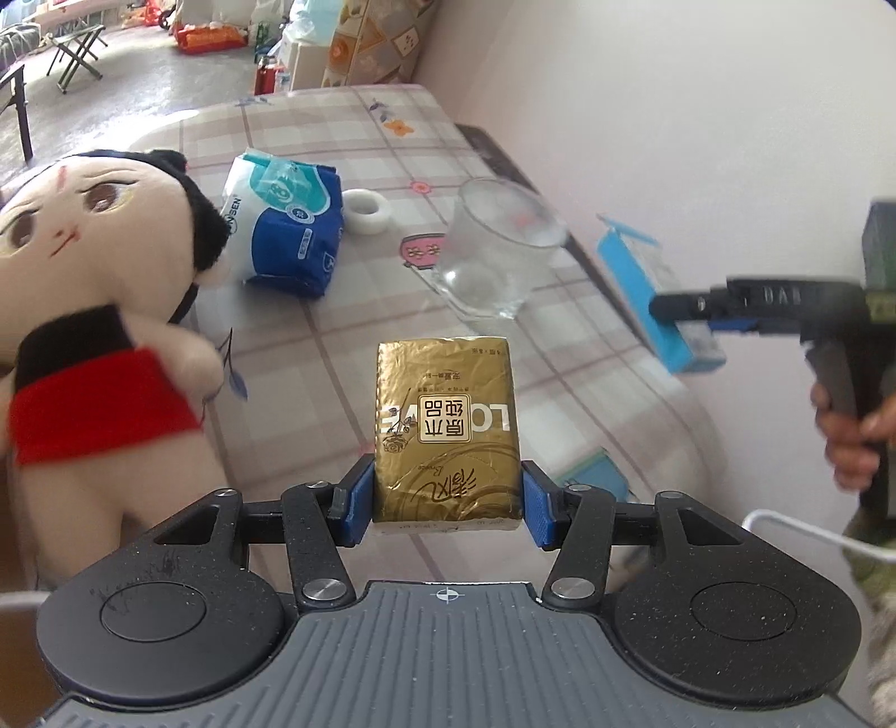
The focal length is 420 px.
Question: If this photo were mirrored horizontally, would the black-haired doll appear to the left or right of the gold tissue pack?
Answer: Right

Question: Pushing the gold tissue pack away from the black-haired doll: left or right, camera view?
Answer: Right

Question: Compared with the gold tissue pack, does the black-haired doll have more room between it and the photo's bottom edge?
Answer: Yes

